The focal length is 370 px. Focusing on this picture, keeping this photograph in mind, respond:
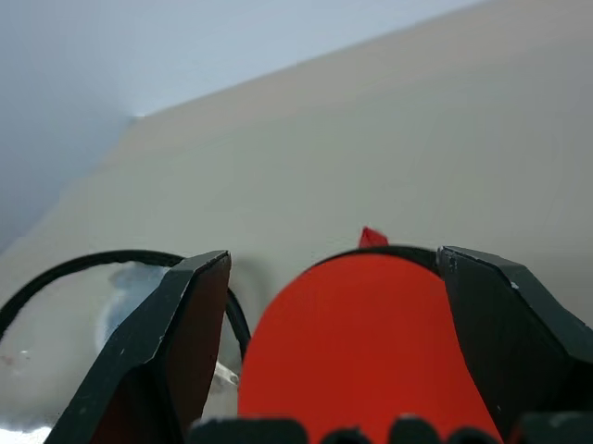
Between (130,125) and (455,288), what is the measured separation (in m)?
0.815

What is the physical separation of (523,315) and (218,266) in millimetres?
65

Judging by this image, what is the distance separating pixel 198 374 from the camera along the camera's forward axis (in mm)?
72

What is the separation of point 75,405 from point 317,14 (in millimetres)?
614

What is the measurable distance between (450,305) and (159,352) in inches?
2.84

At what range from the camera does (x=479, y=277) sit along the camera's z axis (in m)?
0.080

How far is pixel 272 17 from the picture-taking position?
1.882 ft

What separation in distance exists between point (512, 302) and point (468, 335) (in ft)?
0.064

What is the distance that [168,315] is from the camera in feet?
0.211

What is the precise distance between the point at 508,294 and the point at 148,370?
0.066 meters

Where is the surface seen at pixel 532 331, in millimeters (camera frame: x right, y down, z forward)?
(42, 19, 63)

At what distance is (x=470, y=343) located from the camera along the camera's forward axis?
0.083 m

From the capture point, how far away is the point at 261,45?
61.7 cm

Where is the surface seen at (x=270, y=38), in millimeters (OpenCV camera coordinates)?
(-35, -304, 602)

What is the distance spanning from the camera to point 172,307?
0.066 m

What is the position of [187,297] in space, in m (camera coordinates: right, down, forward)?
(-0.020, 0.014, 0.069)

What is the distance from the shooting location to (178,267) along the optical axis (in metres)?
0.079

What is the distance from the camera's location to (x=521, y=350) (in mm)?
66

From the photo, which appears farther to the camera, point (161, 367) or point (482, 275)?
point (482, 275)
